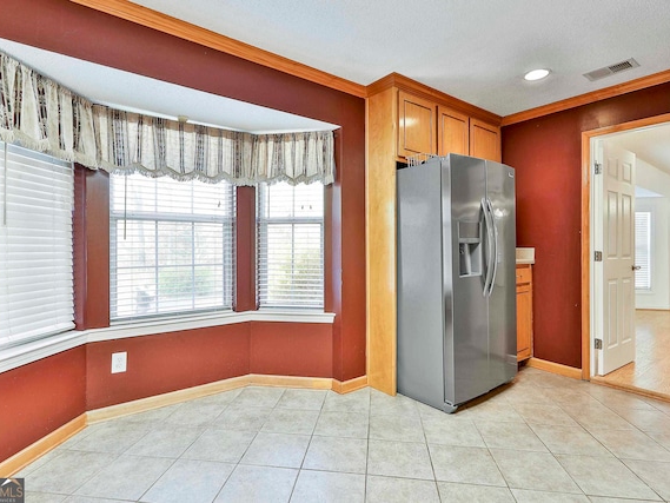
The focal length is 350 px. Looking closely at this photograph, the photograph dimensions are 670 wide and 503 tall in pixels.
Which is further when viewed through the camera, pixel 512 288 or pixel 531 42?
pixel 512 288

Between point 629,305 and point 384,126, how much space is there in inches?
112

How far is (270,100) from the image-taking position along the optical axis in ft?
7.75

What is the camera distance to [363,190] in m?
2.87

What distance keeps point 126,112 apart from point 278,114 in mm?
998

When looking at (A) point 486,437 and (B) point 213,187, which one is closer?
(A) point 486,437

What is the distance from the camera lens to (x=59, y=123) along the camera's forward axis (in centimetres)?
193

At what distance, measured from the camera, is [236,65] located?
2.22 meters

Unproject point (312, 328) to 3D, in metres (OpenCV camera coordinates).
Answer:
(-0.18, 0.62, 2.85)

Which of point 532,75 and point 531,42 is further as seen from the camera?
point 532,75

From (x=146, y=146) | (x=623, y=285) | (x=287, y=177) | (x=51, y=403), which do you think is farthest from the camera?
(x=623, y=285)

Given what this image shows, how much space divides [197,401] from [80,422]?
0.71 metres

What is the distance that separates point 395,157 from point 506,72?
98cm

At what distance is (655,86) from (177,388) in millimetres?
4180

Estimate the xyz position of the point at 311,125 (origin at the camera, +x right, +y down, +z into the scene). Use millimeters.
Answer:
(-182, -966, 2687)

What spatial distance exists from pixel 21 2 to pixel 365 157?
2.16 metres

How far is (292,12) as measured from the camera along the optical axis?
189cm

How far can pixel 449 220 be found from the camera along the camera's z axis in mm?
2400

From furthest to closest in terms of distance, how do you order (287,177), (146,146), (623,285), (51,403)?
(623,285) > (287,177) > (146,146) > (51,403)

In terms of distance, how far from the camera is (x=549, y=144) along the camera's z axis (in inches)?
128

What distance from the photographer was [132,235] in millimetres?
2448

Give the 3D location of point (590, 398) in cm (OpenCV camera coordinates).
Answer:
(190, 109, 266)

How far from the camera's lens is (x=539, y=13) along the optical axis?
192 centimetres
